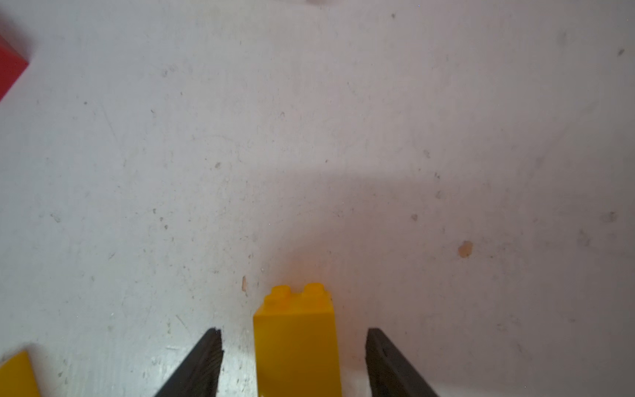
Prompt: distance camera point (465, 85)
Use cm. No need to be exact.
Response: 14 centimetres

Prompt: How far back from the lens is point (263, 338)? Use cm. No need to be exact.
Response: 10 centimetres

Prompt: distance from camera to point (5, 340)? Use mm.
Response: 123 millimetres

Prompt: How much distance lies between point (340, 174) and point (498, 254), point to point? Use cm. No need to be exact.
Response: 8 centimetres

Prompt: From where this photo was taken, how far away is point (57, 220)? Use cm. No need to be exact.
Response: 13 centimetres

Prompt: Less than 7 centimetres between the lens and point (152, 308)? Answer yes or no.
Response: no

